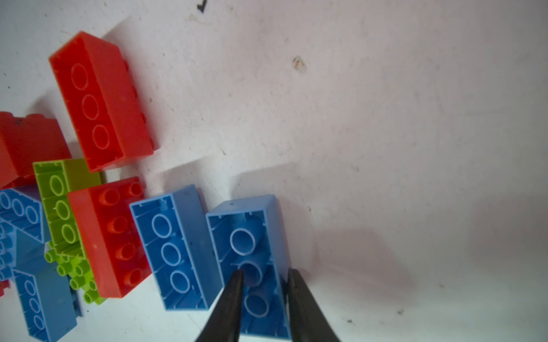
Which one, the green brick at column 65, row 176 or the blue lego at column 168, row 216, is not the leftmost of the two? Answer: the blue lego
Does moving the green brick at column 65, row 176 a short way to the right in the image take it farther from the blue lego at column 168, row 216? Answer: no
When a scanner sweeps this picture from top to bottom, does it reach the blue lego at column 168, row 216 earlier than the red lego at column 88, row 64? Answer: no
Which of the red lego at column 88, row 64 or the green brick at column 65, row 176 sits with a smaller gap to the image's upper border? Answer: the red lego
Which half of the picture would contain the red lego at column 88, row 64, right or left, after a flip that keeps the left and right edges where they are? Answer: left
